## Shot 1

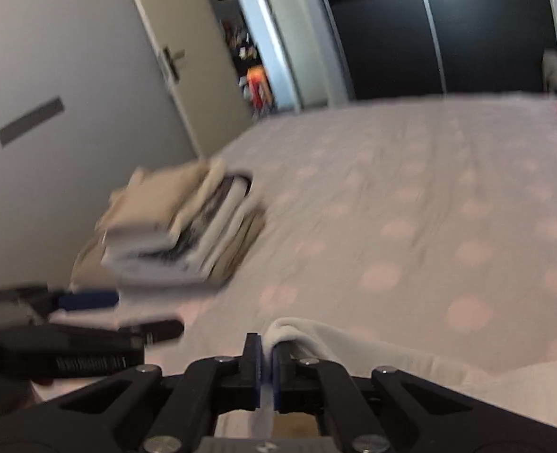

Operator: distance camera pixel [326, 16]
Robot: Estimated at 212.5 cm.
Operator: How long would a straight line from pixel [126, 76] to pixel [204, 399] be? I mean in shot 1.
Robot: Around 222.1 cm.
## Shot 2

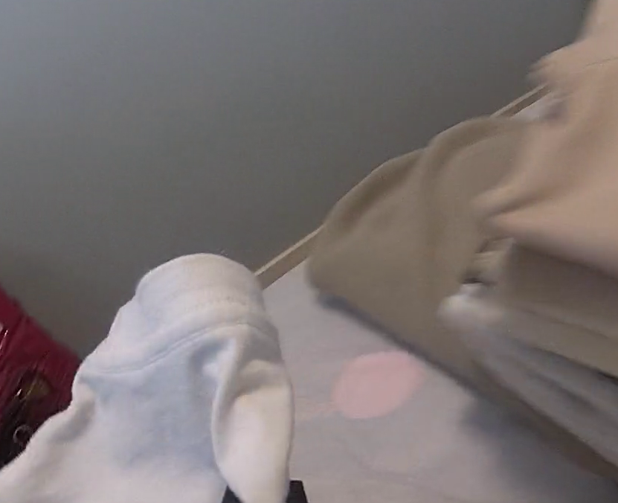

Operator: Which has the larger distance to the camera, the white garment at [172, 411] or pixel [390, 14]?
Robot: Pixel [390, 14] sits farther back.
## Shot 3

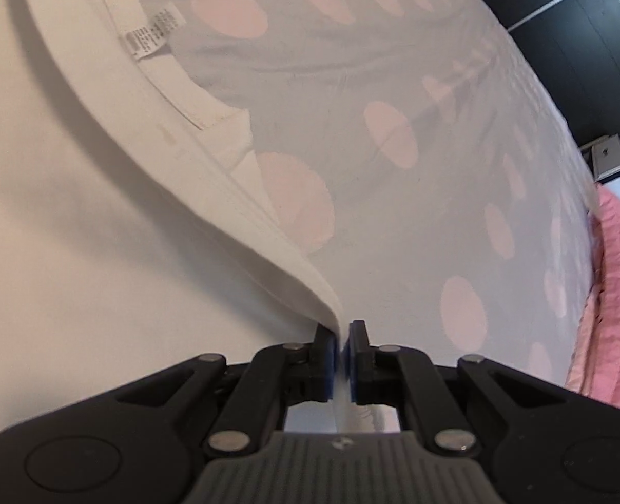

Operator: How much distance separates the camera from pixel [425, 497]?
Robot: Depth: 4.4 cm.
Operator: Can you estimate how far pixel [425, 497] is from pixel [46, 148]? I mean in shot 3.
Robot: Around 19.6 cm.
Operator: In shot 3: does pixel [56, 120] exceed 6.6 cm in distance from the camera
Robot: yes
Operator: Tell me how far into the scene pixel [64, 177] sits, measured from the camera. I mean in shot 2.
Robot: About 114.1 cm.
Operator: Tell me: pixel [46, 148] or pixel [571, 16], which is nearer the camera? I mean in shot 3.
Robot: Pixel [46, 148] is closer to the camera.
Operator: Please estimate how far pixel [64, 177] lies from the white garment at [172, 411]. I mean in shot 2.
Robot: I'd say 112.4 cm.
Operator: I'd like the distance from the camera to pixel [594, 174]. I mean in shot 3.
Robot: Around 114.8 cm.
